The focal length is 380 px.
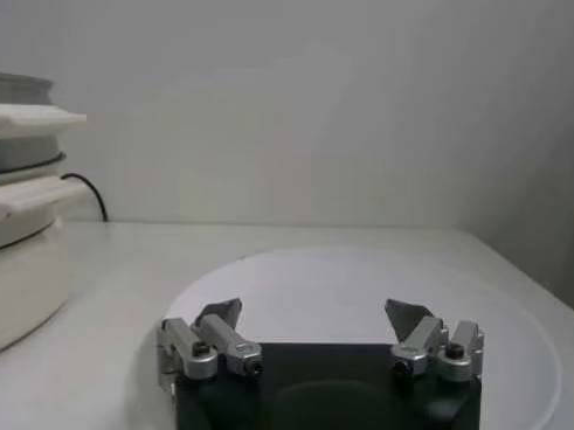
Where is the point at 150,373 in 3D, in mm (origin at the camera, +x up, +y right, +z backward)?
(-125, -108, -304)

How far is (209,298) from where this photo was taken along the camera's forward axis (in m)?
0.377

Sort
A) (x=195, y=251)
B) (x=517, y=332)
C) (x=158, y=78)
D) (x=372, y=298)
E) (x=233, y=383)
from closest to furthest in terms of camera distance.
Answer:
1. (x=233, y=383)
2. (x=517, y=332)
3. (x=372, y=298)
4. (x=195, y=251)
5. (x=158, y=78)

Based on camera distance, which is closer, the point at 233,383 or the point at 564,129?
the point at 233,383

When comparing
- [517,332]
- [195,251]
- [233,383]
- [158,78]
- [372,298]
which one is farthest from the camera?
[158,78]

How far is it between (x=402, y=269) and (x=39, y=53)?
0.640 meters

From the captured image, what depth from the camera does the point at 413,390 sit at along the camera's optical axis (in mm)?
136

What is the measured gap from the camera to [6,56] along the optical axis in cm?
61.8

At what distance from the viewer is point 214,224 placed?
0.660 metres

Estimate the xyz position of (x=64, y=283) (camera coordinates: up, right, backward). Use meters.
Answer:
(-0.069, -0.223, -0.387)

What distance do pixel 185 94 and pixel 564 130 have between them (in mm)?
610

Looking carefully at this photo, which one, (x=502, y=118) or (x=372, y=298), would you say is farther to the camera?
(x=502, y=118)

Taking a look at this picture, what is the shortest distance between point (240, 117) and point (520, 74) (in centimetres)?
44.3

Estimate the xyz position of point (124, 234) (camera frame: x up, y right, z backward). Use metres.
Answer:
(-0.031, -0.257, -0.610)

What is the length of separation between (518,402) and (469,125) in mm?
466

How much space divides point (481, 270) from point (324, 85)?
0.352m

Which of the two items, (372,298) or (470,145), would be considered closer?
(372,298)

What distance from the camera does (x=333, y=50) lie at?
0.581m

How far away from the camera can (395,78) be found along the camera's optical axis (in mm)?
589

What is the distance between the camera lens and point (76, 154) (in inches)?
25.43

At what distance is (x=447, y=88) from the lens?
23.23 inches

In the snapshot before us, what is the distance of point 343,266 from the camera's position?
46.2 centimetres

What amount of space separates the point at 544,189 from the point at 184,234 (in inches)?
23.73
